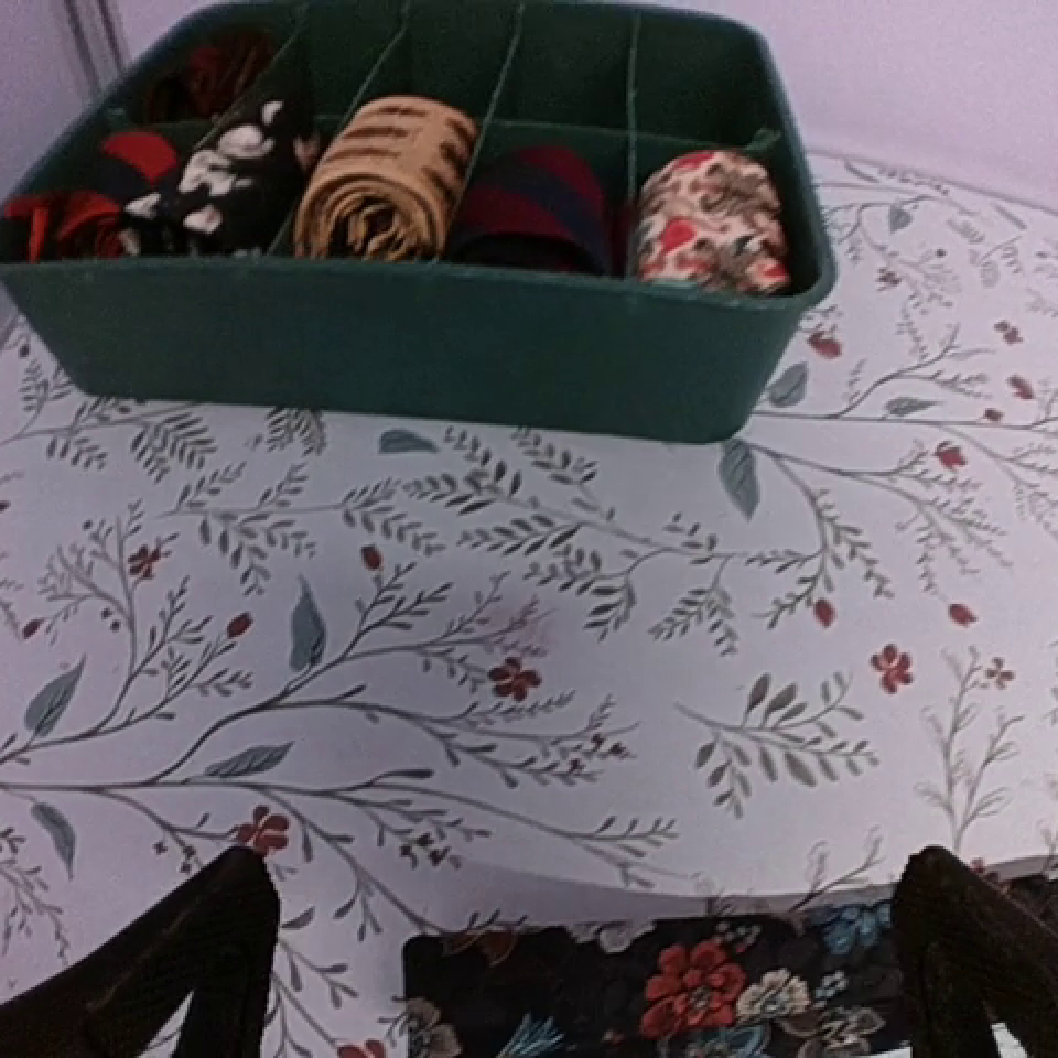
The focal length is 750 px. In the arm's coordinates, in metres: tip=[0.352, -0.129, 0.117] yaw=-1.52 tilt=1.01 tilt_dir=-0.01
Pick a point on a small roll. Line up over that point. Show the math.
Small roll: at (386, 186)
Going straight down, the gripper lands at: (546, 919)
Offset right in the image ~ -0.063 m
Offset up in the image ~ 0.210 m
Image right, in the arm's axes = (cos(yaw), sin(yaw)) = (cos(-1.52), sin(-1.52)) = (0.051, -0.999)
Image up, in the arm's axes = (-sin(yaw), cos(yaw)) = (0.999, 0.051)
Move = offset right * image right + offset up * image up = -0.063 * (0.051, -0.999) + 0.210 * (0.999, 0.051) = (0.207, 0.074) m
Goal = tip + move = (0.352, -0.129) + (0.207, 0.074) = (0.559, -0.055) m
Length of the move = sqrt(0.207**2 + 0.074**2) = 0.220 m
Lined up before the move (within 0.02 m)? 0.220 >= 0.02, so no
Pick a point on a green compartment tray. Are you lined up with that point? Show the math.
Green compartment tray: at (631, 87)
Going straight down, the gripper lands at: (546, 919)
Offset right in the image ~ 0.025 m
Offset up in the image ~ 0.315 m
Image right, in the arm's axes = (cos(yaw), sin(yaw)) = (cos(-1.52), sin(-1.52)) = (0.051, -0.999)
Image up, in the arm's axes = (-sin(yaw), cos(yaw)) = (0.999, 0.051)
Move = offset right * image right + offset up * image up = 0.025 * (0.051, -0.999) + 0.315 * (0.999, 0.051) = (0.316, -0.009) m
Goal = tip + move = (0.352, -0.129) + (0.316, -0.009) = (0.668, -0.138) m
Length of the move = sqrt(0.316**2 + (-0.009)**2) = 0.316 m
Lined up (within 0.02 m)? 0.316 >= 0.02, so no
